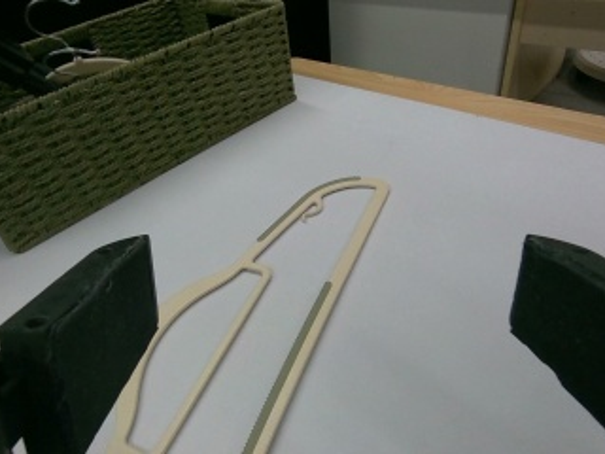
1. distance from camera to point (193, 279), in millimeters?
about 325 mm
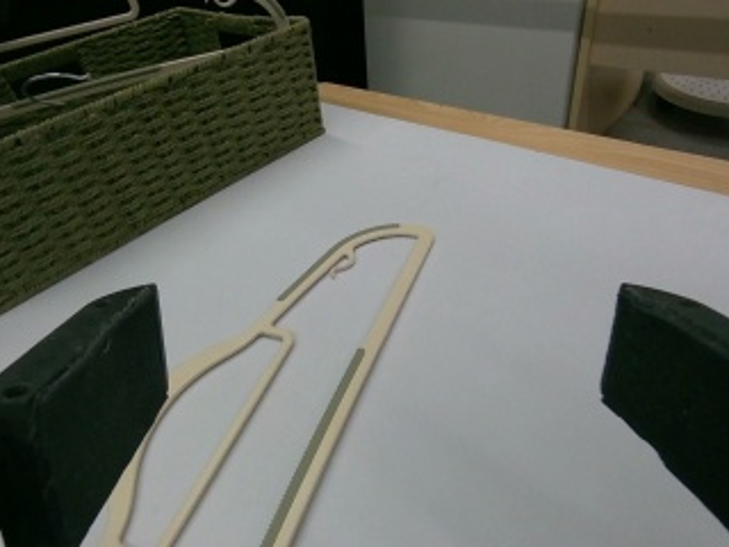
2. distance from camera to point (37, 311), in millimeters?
about 373 mm
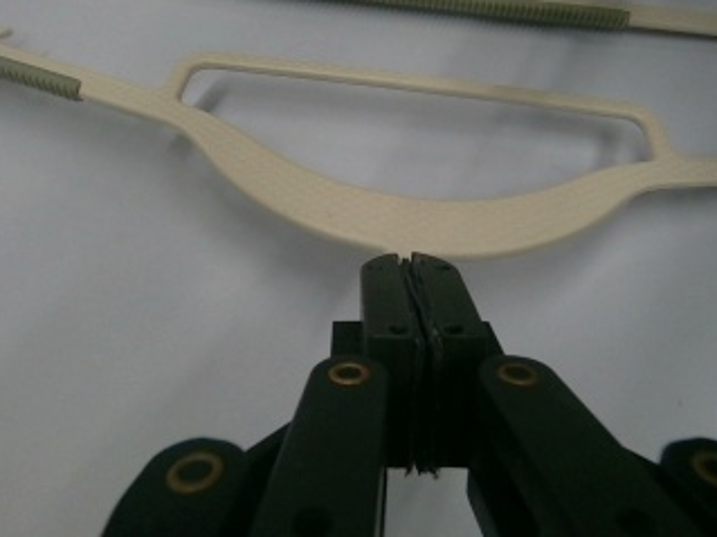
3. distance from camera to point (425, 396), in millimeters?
about 75 mm
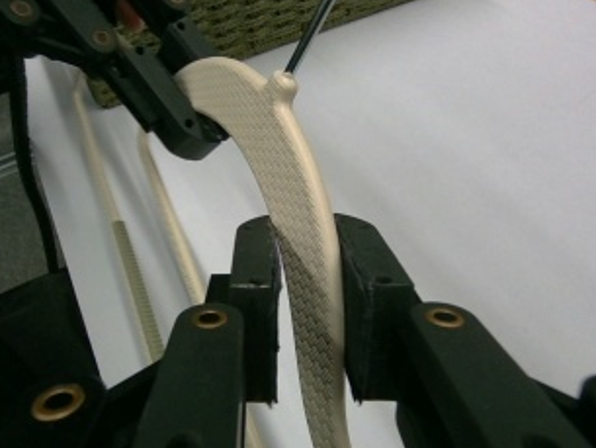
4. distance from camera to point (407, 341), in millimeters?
about 69 mm
